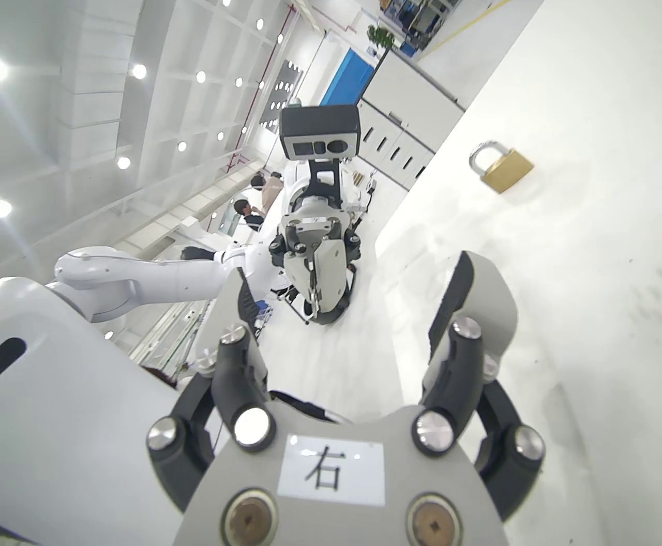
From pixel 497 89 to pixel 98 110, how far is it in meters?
4.44

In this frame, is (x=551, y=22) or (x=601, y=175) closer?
(x=601, y=175)

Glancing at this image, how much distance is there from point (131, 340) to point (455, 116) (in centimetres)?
632.0

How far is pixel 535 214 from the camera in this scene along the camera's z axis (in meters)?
0.23

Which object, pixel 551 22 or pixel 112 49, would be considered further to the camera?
pixel 112 49

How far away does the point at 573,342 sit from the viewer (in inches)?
6.26

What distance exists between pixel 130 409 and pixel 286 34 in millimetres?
7511

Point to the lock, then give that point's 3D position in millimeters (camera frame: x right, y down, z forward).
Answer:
(501,168), at (183, -106, 270)

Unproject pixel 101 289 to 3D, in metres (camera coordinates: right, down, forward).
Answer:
(-0.443, 0.048, 0.433)

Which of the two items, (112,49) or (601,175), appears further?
(112,49)

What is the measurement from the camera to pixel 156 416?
0.32m

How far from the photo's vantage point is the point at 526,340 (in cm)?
19.0

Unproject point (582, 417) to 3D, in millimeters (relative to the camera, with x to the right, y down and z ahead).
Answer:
(145, 92, 136)

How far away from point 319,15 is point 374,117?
5.56 meters

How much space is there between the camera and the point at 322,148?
0.699 ft

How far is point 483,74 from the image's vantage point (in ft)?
7.30

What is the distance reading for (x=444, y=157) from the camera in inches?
18.69

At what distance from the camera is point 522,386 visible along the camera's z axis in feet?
0.58
